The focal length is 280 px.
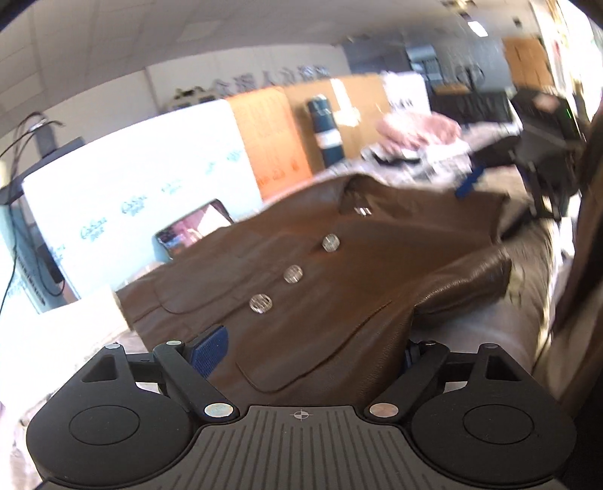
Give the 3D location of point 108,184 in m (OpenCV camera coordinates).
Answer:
(-0.321, -0.122, 0.373)

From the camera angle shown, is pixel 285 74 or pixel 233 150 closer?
pixel 233 150

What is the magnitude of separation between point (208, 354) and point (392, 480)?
9.2 centimetres

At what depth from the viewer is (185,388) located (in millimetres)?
67

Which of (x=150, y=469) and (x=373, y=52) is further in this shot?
(x=373, y=52)

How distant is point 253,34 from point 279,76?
1.088 m

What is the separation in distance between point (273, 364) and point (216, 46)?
15.285 ft

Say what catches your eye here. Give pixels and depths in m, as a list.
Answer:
- brown buttoned jacket (339, 287): 0.254 m
- blue bottle (324, 132): 0.680 m
- pink garment (418, 128): 0.574 m

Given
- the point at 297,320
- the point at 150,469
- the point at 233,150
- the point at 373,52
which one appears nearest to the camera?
the point at 150,469

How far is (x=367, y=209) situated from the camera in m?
0.372

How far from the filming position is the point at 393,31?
426.8cm

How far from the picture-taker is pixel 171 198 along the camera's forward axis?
46.8cm

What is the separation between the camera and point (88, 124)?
258.4 centimetres

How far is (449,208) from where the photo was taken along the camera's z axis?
31.3 centimetres

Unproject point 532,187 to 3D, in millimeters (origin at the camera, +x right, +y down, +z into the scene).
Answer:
(235, -73, 210)

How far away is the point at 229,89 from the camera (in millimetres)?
3750

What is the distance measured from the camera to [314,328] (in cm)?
21.6

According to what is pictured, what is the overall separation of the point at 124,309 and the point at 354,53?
21.952ft
